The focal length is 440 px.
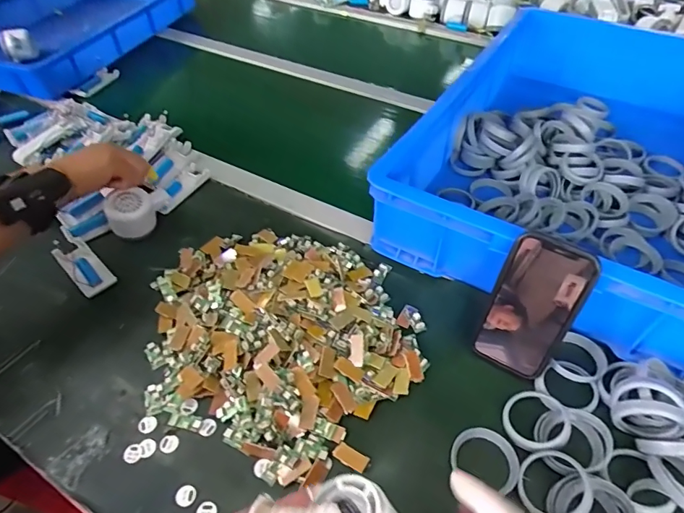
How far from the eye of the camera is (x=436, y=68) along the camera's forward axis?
124.8cm

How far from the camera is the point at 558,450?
40.1 centimetres

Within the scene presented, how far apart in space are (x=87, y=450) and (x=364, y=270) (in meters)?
0.359

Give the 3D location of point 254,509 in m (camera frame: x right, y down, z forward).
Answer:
(-0.053, 0.155, 0.269)

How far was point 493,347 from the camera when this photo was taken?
0.473 meters

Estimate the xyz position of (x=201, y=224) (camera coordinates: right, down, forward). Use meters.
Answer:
(-0.208, -0.048, 0.652)

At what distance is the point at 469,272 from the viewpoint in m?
0.535

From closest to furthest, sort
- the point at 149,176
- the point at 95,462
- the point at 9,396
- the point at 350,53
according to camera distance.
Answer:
1. the point at 95,462
2. the point at 9,396
3. the point at 149,176
4. the point at 350,53

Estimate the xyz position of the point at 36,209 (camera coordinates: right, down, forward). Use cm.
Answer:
(-33.8, -5.2, 48.8)

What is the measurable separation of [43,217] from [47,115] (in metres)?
0.508

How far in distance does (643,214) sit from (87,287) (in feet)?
2.486

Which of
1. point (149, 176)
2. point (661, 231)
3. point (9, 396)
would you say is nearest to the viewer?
point (9, 396)

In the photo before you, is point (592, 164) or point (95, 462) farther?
point (592, 164)

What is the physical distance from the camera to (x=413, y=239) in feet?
1.824

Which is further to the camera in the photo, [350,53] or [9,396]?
[350,53]

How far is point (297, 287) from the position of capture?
0.518 m

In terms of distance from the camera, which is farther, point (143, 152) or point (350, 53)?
point (350, 53)

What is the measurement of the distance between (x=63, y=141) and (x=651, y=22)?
1245 mm

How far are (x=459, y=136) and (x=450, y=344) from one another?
35.2cm

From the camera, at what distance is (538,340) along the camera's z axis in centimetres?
44.5

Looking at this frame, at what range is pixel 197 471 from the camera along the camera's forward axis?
0.413m

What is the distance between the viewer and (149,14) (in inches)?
46.95

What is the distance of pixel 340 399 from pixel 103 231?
43.5 cm
